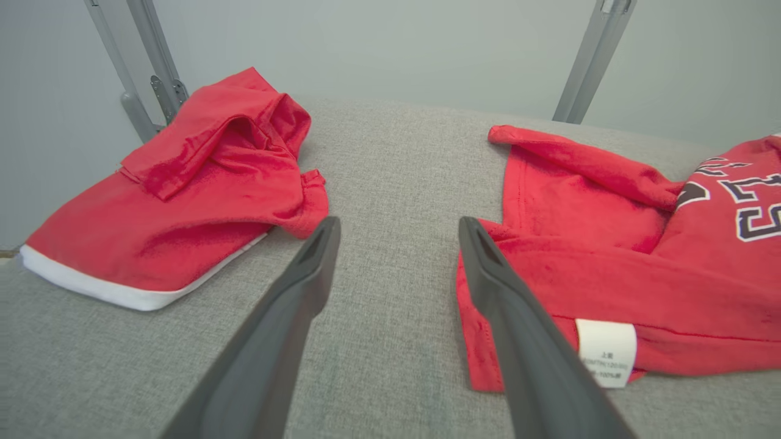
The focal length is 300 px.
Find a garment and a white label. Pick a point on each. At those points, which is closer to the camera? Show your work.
Garment: at (210, 185), depth ≈ 21.5 cm
White label: at (608, 337), depth ≈ 13.5 cm
Compare the depths: 13.5 < 21.5
Answer: white label
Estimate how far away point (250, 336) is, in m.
0.063
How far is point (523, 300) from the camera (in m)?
0.071
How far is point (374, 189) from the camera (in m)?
0.242
